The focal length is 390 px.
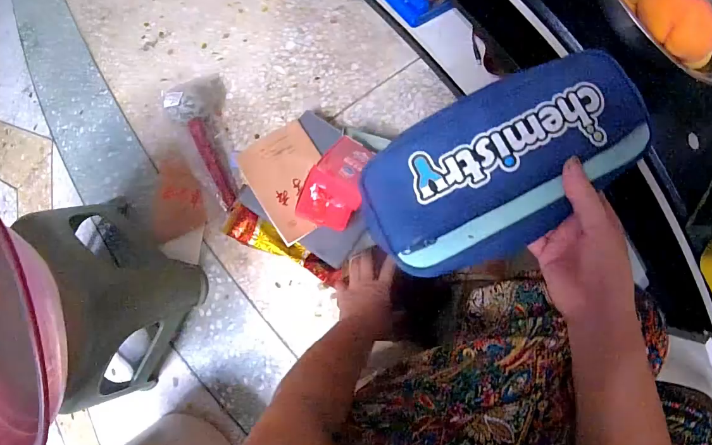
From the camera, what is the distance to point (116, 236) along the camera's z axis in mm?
700

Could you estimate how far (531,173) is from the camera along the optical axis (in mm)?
243

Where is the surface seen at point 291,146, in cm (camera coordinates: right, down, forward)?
(-11.1, -13.1, 65.3)

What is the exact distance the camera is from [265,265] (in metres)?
0.698

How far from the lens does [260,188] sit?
642mm

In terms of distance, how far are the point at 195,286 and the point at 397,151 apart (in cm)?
56.4

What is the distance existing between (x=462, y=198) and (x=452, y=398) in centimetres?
17.4

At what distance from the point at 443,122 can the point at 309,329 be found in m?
0.529

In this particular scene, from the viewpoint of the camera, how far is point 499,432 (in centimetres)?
26.1

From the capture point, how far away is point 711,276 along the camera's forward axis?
28.5 cm

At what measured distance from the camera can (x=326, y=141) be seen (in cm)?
65.6

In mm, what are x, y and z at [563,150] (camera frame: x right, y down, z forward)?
(140, -52, 236)

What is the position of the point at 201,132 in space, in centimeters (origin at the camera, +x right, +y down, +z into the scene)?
(-28.9, -17.2, 67.7)

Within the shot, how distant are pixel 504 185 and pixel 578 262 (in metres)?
0.073

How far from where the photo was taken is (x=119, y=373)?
0.686 meters

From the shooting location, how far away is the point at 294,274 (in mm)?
695

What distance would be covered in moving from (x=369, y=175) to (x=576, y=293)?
16.8cm
